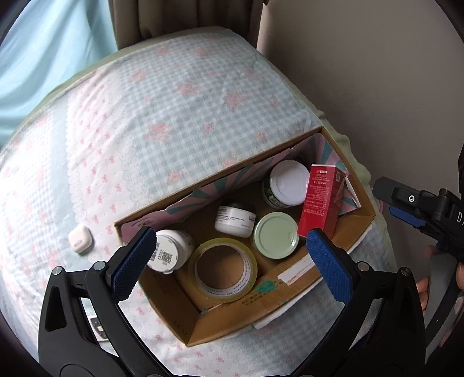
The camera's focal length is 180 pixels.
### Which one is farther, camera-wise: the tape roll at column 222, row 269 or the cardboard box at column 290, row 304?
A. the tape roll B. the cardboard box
A. the tape roll

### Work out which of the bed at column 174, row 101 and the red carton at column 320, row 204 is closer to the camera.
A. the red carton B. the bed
A. the red carton

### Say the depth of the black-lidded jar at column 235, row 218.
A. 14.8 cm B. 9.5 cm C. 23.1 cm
C. 23.1 cm

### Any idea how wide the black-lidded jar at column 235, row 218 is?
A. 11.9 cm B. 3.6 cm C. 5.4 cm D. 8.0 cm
C. 5.4 cm

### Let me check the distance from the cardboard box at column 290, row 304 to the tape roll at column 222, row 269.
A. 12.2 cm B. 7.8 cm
A. 12.2 cm

